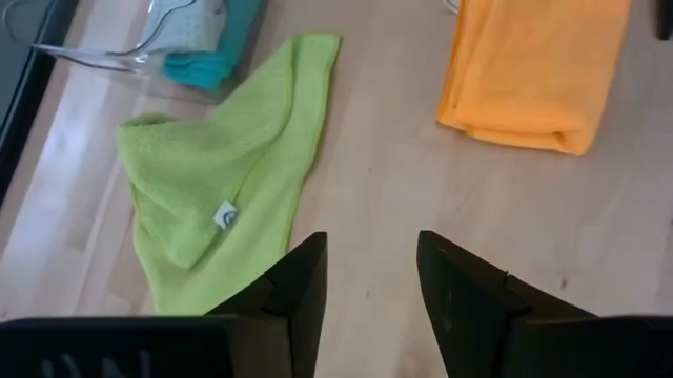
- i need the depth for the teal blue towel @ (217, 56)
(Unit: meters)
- 0.294 meters from the camera.
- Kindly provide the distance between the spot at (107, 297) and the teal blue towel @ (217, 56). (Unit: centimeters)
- Around 25.5 centimeters.
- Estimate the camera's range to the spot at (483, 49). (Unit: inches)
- Roughly 9.5 inches.
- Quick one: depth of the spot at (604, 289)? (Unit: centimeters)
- The camera is 21.8 centimeters from the spot at (604, 289).
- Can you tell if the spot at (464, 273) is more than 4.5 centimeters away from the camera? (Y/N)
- Y
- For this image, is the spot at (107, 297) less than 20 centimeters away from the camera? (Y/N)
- N
